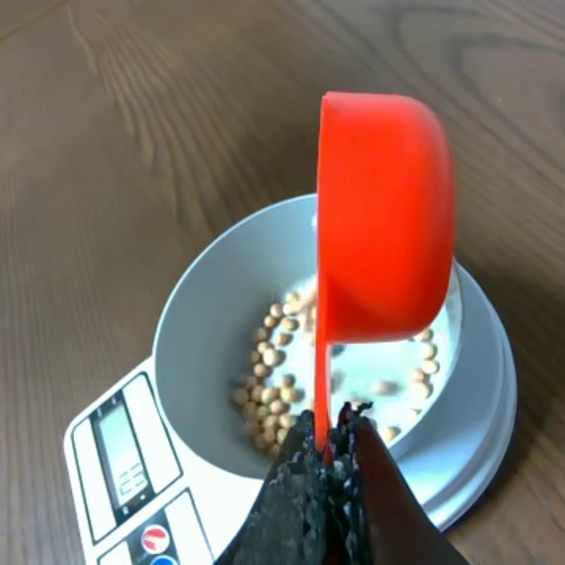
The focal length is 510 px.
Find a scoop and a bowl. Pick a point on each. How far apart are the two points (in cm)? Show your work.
Scoop: pixel (386, 178), depth ≈ 10.7 cm
Bowl: pixel (256, 264), depth ≈ 23.3 cm
Offset across the image ≈ 4.4 cm
Depth offset = 23.3 − 10.7 = 12.6 cm
Total distance = √(offset across the image² + depth offset²) = √(4.4² + 12.6²) = 13.3 cm
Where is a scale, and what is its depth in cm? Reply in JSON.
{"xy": [162, 504], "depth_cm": 23.4}
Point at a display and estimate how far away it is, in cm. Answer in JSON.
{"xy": [124, 468], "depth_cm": 25.2}
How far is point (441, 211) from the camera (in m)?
0.109
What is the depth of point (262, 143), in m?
0.397
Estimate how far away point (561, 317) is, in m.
0.243
